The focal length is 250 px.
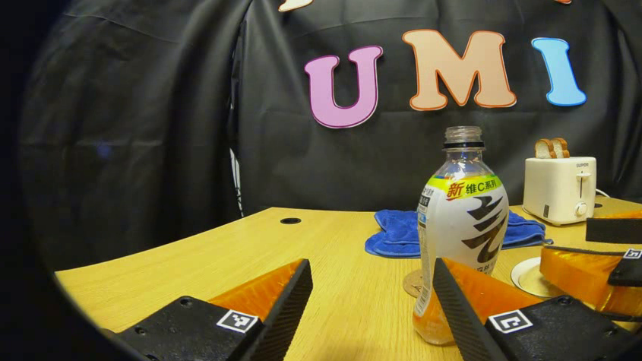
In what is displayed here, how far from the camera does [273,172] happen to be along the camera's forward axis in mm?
822

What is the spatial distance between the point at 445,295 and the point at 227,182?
2.759ft

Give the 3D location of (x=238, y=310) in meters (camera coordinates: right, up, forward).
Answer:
(-0.040, -0.065, 0.090)

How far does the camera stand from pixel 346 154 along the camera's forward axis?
2.457 ft

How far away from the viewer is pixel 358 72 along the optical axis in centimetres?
70.5

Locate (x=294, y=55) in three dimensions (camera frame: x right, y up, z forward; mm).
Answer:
(-120, 509, 778)

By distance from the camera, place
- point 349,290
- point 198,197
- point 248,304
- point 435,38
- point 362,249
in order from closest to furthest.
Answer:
point 248,304
point 349,290
point 362,249
point 435,38
point 198,197

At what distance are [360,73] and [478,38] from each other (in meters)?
0.430

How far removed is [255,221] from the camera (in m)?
0.653

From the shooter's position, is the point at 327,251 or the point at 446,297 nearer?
the point at 446,297

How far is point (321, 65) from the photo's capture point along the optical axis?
75.0 cm

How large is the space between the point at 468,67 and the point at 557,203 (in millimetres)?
525

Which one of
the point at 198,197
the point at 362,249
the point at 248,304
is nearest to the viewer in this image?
the point at 248,304

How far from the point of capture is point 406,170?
68.7cm

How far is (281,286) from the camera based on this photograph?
11.6 centimetres

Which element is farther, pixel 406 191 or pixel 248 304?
pixel 406 191

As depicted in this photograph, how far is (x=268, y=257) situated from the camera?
0.400 m

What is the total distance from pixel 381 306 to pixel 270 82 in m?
0.813

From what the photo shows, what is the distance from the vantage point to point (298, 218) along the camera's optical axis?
26.40 inches

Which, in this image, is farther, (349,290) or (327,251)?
(327,251)

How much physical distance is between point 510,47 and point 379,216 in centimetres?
76.4

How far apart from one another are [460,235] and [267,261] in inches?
12.95

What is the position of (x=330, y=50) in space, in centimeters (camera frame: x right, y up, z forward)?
(1.0, 51.3, 74.2)
